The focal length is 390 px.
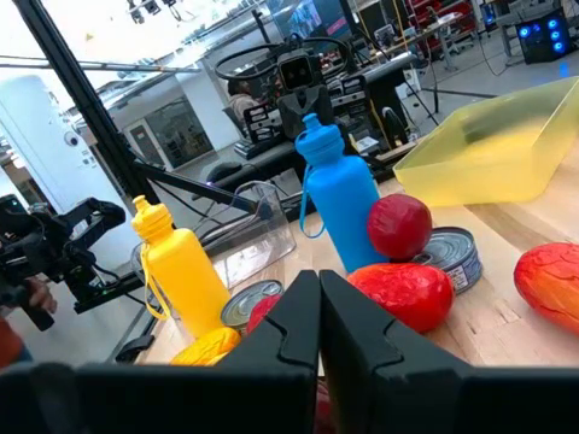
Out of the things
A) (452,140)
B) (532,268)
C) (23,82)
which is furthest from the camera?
(23,82)

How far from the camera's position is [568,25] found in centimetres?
429.4

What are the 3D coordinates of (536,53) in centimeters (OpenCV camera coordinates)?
(286.7, -190.0, 459.5)

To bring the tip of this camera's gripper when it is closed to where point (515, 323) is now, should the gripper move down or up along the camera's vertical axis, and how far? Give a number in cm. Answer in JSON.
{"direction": "down", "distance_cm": 6.6}

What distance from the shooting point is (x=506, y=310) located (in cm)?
33.3

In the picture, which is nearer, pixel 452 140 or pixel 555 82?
pixel 555 82

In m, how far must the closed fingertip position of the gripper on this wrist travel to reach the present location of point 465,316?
0.287

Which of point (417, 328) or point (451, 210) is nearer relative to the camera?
point (417, 328)

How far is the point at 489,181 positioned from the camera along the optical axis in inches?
19.06

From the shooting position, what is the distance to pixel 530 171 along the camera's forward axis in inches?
17.71

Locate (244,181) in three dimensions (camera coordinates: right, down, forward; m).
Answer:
(-0.136, -0.107, 1.182)

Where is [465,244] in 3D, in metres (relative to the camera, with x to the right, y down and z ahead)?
(0.174, 0.027, 0.390)

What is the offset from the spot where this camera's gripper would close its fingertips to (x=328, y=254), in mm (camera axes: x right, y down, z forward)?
(49, 36, 467)

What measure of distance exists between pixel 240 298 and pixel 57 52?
562 mm

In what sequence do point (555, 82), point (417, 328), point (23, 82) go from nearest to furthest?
point (417, 328)
point (555, 82)
point (23, 82)

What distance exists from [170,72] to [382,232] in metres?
5.445

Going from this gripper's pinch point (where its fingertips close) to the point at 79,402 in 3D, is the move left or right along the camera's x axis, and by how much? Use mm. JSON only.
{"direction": "left", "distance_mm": 28}

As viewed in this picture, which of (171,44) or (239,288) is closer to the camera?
(239,288)

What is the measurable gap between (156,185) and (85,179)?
4.075 meters

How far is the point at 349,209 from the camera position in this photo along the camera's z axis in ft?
1.425

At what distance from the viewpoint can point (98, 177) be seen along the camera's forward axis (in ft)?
14.414

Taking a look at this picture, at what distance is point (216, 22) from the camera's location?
519.3cm

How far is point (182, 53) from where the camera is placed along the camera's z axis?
520.0 cm

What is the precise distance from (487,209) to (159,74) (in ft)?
17.775

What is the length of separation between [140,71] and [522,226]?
5529mm

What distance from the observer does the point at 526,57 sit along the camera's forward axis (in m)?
4.730

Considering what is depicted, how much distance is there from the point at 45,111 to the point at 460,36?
536.0cm
